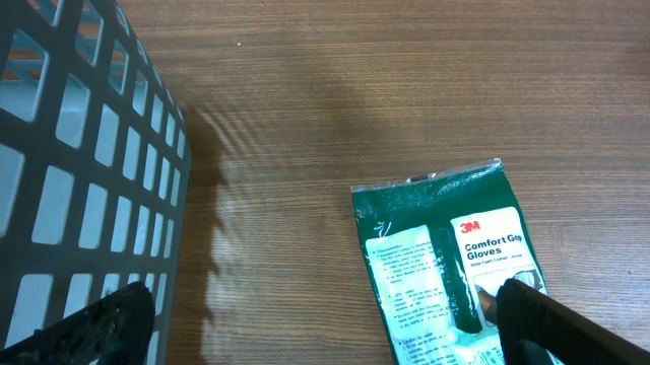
<question>How deep is the package at <445, 239> relative to the fingertips, in the gripper's pointing direction? I need it in centimeters. Answer in JSON.</question>
<answer>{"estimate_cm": 14.3}</answer>
<question>which way to nudge the arm for the package at <445, 239>, left or right
Answer in JSON.</question>
<answer>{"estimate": "right"}</answer>
